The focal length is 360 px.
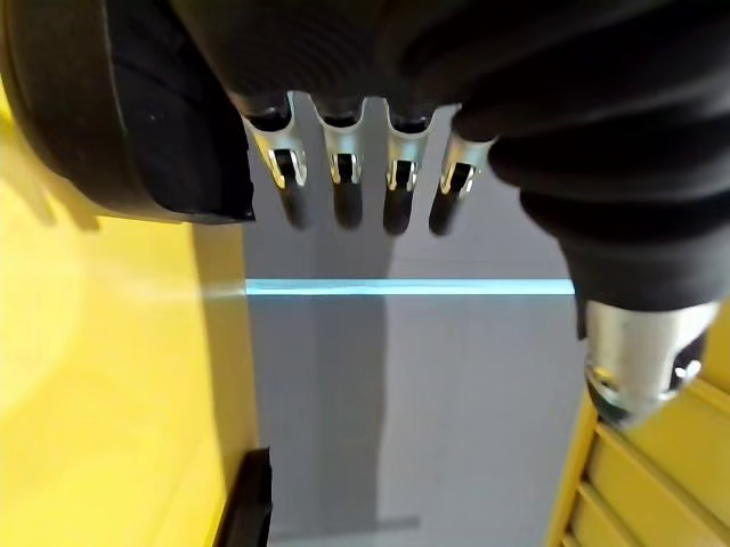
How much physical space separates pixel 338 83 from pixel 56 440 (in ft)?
0.64

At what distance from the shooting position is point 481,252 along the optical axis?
87.7 cm

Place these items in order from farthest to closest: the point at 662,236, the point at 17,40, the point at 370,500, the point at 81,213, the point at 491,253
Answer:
the point at 370,500
the point at 491,253
the point at 81,213
the point at 17,40
the point at 662,236

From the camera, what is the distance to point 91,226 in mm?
185

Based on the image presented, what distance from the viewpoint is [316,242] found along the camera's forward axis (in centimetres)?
81.5

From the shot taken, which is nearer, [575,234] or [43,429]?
[575,234]

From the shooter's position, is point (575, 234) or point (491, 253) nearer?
point (575, 234)

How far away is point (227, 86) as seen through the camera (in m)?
0.08

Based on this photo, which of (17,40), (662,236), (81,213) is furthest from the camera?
(81,213)

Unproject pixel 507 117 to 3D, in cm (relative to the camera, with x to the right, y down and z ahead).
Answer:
(2.3, -3.0, 6.1)

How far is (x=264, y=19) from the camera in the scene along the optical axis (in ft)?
0.20

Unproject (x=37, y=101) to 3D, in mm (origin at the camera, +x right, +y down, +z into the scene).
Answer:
(-128, -73, 135)

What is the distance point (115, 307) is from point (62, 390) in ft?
0.19

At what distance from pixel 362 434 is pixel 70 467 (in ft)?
2.99

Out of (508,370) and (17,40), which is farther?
(508,370)

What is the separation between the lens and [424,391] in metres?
0.99

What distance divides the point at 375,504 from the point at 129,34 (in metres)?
1.22

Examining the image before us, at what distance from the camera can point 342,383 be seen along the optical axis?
95.3cm

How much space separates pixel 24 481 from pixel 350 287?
72.9 cm

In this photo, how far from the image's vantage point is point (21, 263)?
0.462 ft

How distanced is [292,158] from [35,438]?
0.16m

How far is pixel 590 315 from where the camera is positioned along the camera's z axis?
87 mm

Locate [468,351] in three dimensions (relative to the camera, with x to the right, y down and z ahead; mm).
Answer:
(259, 156, 968)
